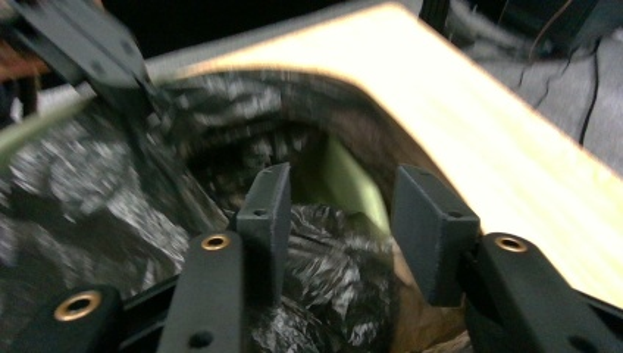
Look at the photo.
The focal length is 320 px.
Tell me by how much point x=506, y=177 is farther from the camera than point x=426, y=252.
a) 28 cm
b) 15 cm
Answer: a
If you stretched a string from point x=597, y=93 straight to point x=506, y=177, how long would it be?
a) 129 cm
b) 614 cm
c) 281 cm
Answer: a
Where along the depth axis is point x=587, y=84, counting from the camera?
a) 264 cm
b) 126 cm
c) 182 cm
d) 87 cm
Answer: b
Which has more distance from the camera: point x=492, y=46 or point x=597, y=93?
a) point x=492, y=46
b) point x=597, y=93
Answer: a
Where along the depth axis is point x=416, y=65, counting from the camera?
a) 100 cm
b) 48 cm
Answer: b
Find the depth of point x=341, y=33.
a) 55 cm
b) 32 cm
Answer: a
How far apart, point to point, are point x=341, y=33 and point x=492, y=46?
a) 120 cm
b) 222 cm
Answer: a
